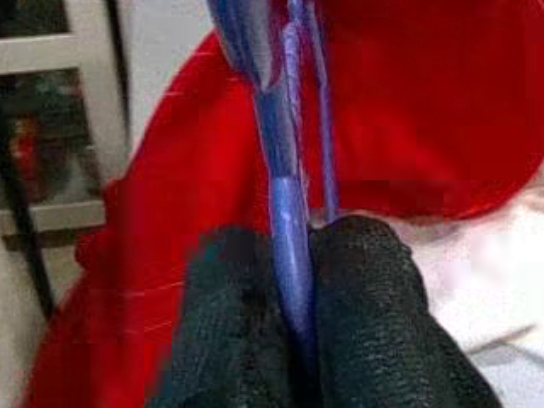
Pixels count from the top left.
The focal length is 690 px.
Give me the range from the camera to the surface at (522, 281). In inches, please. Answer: 14.0
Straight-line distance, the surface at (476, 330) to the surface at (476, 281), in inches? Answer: 1.0
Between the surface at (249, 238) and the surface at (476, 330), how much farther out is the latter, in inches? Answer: 10.1
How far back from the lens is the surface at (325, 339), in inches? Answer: 2.7
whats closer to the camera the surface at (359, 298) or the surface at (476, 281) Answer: surface at (359, 298)
